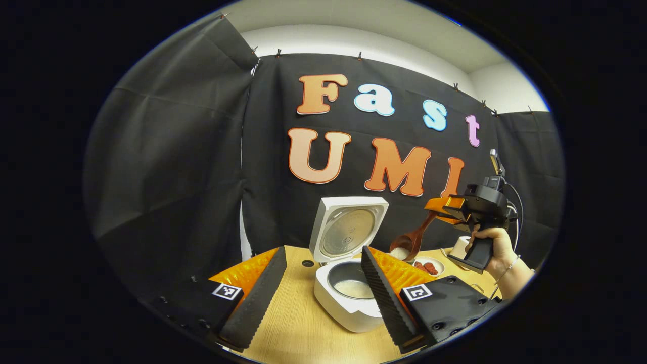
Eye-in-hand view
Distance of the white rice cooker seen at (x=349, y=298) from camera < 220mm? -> No.
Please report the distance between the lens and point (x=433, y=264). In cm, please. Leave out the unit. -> 59.7
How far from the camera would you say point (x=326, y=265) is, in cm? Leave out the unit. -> 46.8
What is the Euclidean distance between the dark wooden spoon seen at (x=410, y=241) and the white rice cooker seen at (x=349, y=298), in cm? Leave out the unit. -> 23.9
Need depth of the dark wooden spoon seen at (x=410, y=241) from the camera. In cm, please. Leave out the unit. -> 29.2
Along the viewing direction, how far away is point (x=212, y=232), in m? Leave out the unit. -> 0.628
